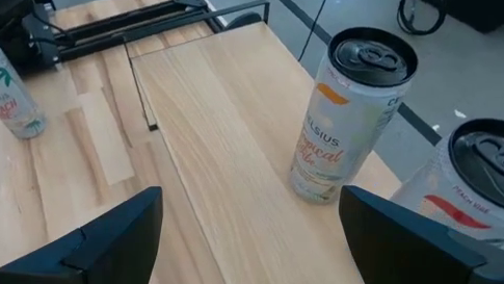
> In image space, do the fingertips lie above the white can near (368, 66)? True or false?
False.
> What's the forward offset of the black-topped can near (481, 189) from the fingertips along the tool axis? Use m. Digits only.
0.039
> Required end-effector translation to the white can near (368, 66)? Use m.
right 0.078, up 0.026 and forward 0.113
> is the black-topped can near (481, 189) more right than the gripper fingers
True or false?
True.
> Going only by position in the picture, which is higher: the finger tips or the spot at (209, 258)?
The finger tips.
